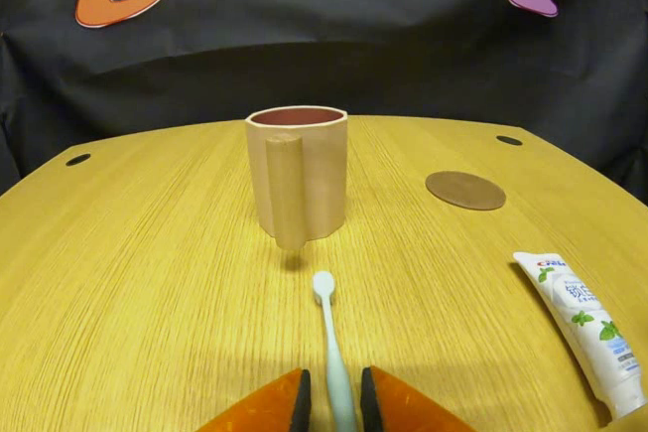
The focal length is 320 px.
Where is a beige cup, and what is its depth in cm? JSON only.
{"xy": [297, 136], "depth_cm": 17.1}
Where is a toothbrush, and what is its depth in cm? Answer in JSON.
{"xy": [324, 280], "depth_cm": 20.1}
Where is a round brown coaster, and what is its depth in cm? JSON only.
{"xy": [459, 188], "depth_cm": 32.8}
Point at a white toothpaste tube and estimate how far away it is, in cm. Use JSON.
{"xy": [601, 350], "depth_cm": 12.8}
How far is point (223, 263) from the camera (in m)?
0.22
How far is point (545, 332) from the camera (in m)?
0.17
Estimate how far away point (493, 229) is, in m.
0.27
